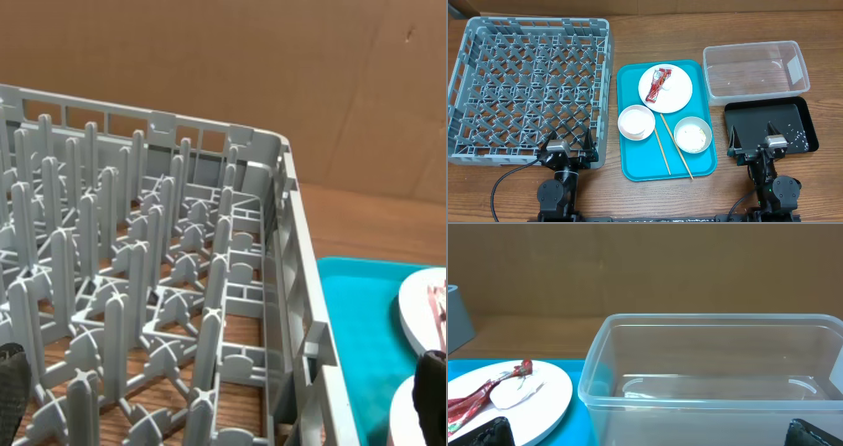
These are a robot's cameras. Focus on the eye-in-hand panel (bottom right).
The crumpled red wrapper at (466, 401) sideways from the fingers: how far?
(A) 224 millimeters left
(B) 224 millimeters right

(A) 224 millimeters left

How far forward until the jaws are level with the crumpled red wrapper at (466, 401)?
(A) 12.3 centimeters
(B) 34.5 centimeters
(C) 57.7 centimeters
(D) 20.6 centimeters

(D) 20.6 centimeters

